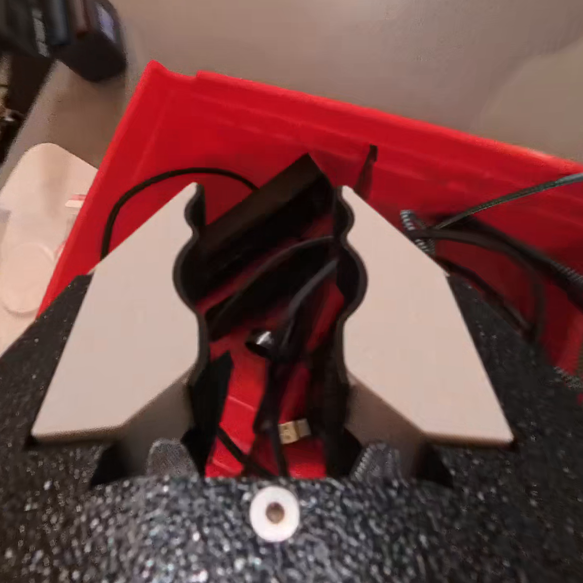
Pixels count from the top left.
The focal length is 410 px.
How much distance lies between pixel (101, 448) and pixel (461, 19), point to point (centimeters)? 36.8 cm
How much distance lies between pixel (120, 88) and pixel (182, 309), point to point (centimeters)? 36.2 cm
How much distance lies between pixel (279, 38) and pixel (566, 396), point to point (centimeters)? 35.0 cm
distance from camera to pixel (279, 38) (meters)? 0.325 m
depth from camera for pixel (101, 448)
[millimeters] 63 mm
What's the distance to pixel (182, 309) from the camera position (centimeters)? 8.4 cm
